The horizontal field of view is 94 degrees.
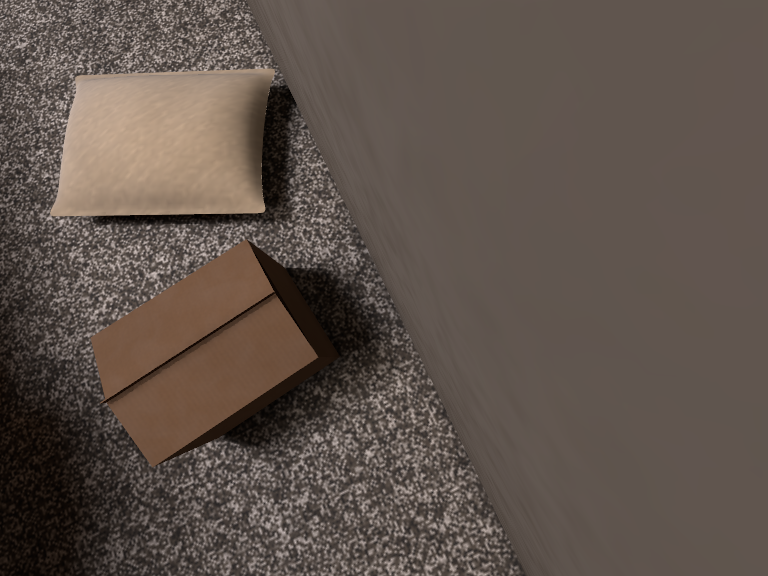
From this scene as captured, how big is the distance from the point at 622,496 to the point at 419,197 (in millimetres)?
135

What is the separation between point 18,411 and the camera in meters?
0.98

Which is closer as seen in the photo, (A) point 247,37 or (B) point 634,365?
(B) point 634,365

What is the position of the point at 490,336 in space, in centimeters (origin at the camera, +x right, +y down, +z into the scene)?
(4.9, 2.2, 16.4)

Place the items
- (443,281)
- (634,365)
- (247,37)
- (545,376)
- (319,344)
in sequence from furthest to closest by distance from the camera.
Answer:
(247,37)
(319,344)
(443,281)
(545,376)
(634,365)

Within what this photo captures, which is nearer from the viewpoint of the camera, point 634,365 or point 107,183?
point 634,365

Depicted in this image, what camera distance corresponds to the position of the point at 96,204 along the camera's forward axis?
96.5 centimetres

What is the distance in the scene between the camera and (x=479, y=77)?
76mm

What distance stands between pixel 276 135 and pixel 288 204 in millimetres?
230

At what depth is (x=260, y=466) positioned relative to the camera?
91.9cm

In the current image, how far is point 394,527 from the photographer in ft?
2.88

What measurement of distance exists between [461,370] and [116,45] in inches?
61.43

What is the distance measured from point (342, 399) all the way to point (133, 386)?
1.510ft

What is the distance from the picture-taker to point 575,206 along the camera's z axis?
0.07 m

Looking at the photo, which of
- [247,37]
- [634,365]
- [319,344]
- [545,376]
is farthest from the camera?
[247,37]

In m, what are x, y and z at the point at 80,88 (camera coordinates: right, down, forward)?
(-0.855, -0.562, 1.013)

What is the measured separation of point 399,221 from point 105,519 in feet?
3.82

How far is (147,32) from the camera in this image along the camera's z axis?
1.19 meters

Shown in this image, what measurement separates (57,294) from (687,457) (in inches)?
54.69

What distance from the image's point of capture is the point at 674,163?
44 millimetres

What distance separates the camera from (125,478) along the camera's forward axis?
931mm

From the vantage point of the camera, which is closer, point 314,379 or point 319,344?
point 319,344

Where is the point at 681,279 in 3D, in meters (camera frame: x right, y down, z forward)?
(0.042, -0.001, 0.051)
